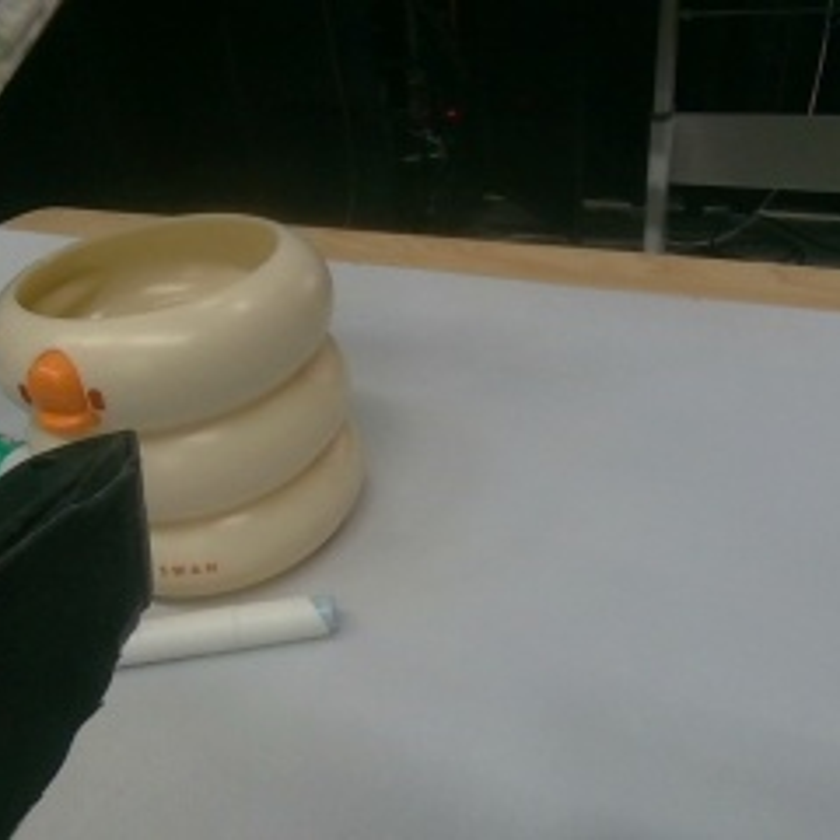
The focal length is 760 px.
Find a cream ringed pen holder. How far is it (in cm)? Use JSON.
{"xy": [159, 341], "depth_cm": 19.2}
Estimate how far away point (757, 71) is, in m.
1.73
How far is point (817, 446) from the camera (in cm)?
28.0
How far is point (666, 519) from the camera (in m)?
0.26
